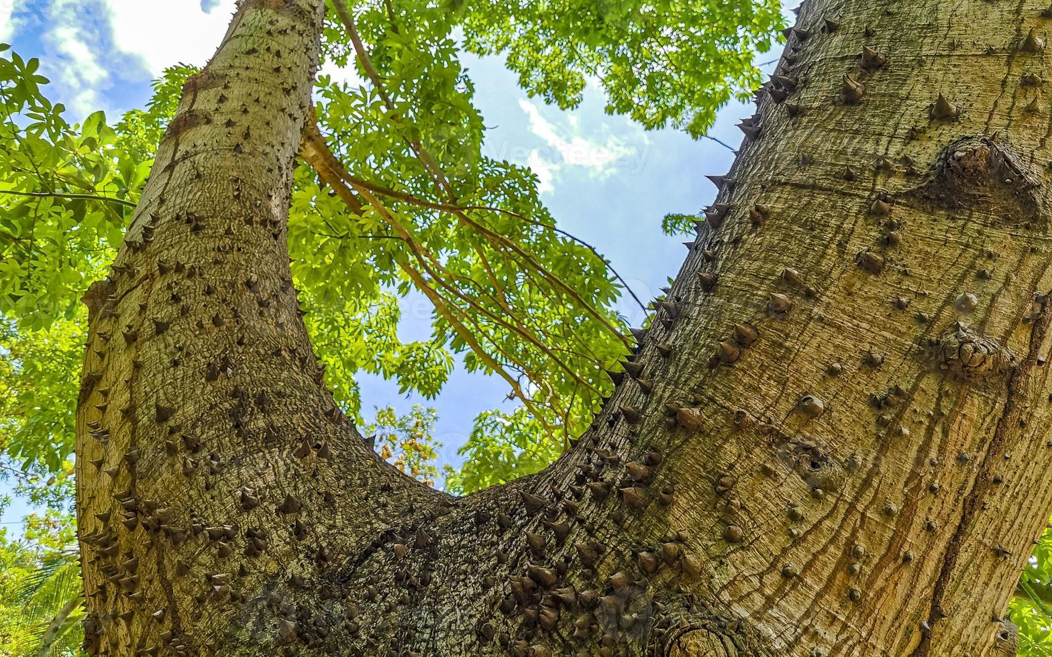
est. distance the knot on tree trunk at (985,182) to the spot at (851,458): 0.282 meters
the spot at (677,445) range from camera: 0.658 meters
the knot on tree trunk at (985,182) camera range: 0.670 meters
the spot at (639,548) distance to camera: 0.627 meters
